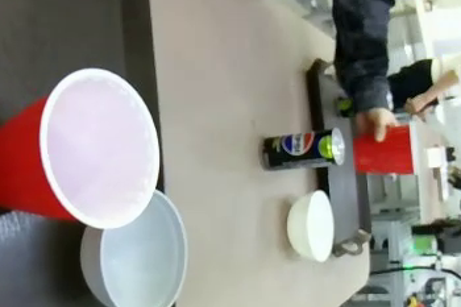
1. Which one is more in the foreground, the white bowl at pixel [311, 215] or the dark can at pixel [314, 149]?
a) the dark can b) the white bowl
a)
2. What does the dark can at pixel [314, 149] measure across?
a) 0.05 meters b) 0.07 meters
a)
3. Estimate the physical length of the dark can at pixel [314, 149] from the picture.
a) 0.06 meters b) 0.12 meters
b)
